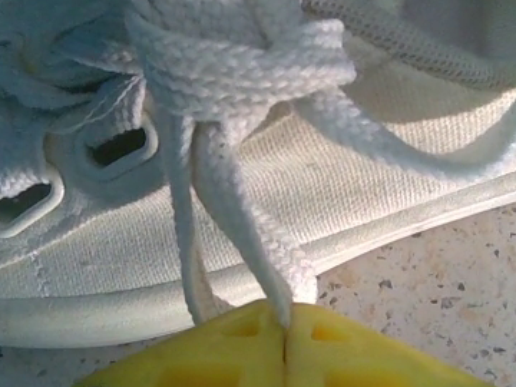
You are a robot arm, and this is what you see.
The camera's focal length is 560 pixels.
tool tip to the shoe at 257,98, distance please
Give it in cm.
I'd put it at 4.2cm.
